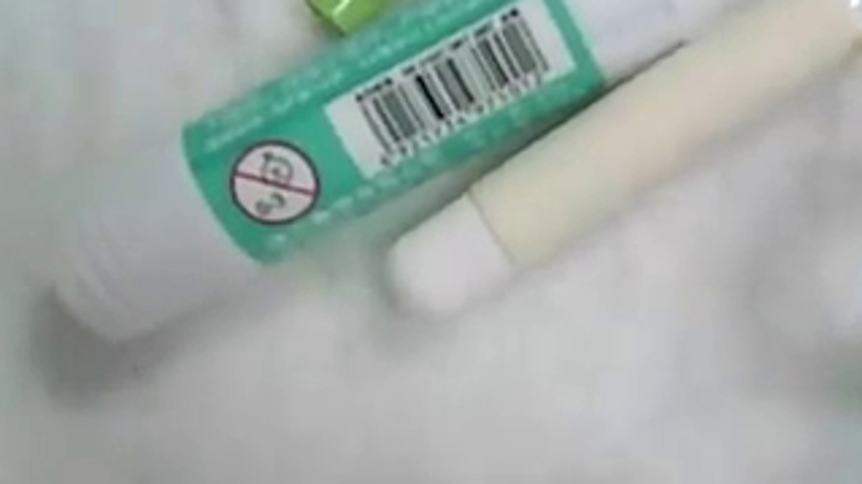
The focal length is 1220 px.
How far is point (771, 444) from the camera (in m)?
0.142
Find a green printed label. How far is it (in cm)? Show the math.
Position in the image: (474, 66)
Endpoints: (214, 209), (570, 15)
Size in the image = √((570 − 214)² + (209 − 15)²) = 405 px
Physical size ≈ 4.8 cm
Distance = focal length × physical size ÷ size in the image = 1220 × 4.8 ÷ 405 = 14.5 cm
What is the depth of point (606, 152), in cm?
14.2
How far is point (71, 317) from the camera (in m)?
0.163
